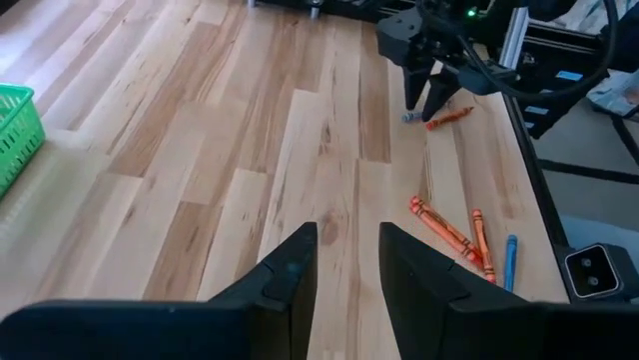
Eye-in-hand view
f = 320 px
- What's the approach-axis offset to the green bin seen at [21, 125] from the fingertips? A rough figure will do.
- ~203 mm
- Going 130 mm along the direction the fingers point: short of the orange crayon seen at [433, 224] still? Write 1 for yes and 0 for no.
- 1
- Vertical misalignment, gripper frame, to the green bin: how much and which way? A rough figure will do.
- Up by 3 mm
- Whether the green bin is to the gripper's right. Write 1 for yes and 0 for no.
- 0
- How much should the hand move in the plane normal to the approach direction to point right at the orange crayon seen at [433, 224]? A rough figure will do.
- Right by 109 mm, down by 104 mm
